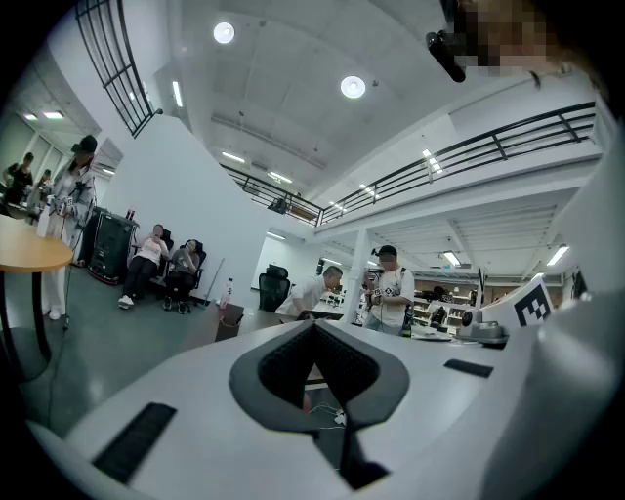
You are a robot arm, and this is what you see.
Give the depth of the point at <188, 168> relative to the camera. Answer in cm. approximately 233.2 centimetres
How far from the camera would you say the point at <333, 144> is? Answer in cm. approximately 520.5 centimetres
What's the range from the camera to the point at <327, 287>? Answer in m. approximately 1.524 metres
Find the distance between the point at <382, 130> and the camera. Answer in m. approximately 3.660 metres
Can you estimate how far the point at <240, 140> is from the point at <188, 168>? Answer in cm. approximately 493.6 centimetres
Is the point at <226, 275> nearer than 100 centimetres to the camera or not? nope
